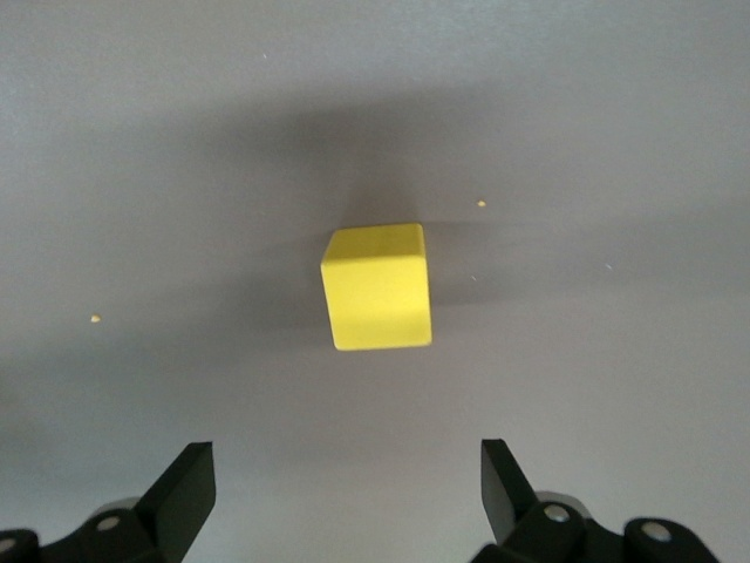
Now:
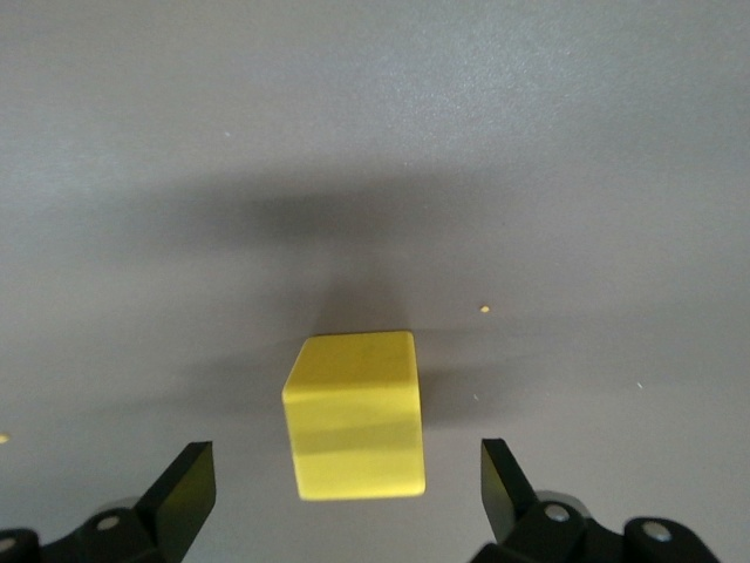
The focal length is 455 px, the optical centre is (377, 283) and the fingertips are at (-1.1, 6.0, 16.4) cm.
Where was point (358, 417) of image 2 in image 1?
[380, 284]
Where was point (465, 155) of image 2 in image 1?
[465, 70]
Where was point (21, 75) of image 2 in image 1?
[90, 8]
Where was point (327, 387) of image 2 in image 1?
[355, 261]
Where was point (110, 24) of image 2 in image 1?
out of view
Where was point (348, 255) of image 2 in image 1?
[368, 159]
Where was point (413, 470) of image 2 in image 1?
[422, 326]
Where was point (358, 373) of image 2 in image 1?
[378, 250]
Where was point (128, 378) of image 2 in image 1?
[191, 267]
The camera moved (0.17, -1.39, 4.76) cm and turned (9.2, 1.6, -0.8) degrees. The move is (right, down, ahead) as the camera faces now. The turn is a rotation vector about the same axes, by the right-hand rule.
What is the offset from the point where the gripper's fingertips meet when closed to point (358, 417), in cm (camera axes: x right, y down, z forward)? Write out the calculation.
Same point in image 1: (380, 284)
Lens distortion: small
Corrected for the turn = (380, 284) rotated by (-9.2, -1.6, 0.8) degrees = (367, 358)
Shift in y = 358 - 417 = -59 px
Pixels from centre = 358 - 283 = 75 px
Depth = (focal length · move down - pixels from centre · move ahead) / shift = (455 · (-1.39) - 75 · 4.76) / (-59) = (-632.45 - 357) / (-59) = -989.45 / (-59) = 16.8 cm
Right of the camera = (x - centre x) · depth / focal length = (358 - 377) · 16.8 / 455 = -0.7 cm
Down from the camera = (y - centre y) · depth / focal length = (417 - 283) · 16.8 / 455 = 4.9 cm
From the fingertips = (right, down, depth) - fingertips = (-0.7, 4.9, 16.8) - (-1.1, 6.0, 16.4) = (0.4, -1.1, 0.4) cm
Between the fingers? maybe
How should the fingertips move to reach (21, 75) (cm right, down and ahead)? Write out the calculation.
Same point in image 1: (90, 8)
Lens distortion: small
Corrected for the turn = (90, 8) rotated by (-9.2, -1.6, 0.8) degrees = (99, 92)
Shift in x = 99 - 21 = 78 px
Pixels from centre = 99 - 377 = -278 px
Depth = (focal length · move right - pixels from centre · move ahead) / shift = (455 · 0.17 - (-278) · 4.76) / 78 = (77.35 - (-1323.28)) / 78 = 1400.63 / 78 = 18.0 cm
Right of the camera ≈ -14.3 cm
Down from the camera ≈ -8.3 cm
From the fingertips = (right, down, depth) - fingertips = (-14.3, -8.3, 18.0) - (-1.1, 6.0, 16.4) = (-13.2, -14.3, 1.6) cm
Between the fingers? no
